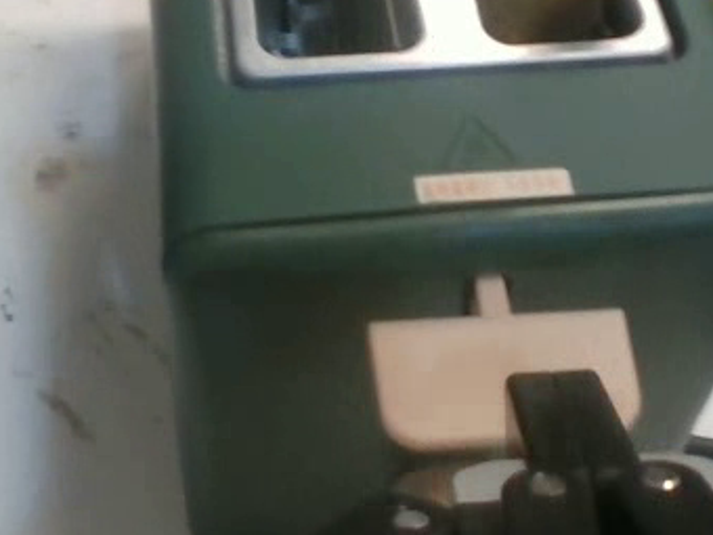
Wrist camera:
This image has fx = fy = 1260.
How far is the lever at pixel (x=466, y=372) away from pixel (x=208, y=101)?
0.075 m
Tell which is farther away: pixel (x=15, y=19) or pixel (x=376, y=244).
pixel (x=15, y=19)
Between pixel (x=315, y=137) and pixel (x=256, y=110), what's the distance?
0.014 m
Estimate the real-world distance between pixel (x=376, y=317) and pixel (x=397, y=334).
0.015 m
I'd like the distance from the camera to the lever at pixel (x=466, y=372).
0.240 m
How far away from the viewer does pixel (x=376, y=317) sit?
0.257 m
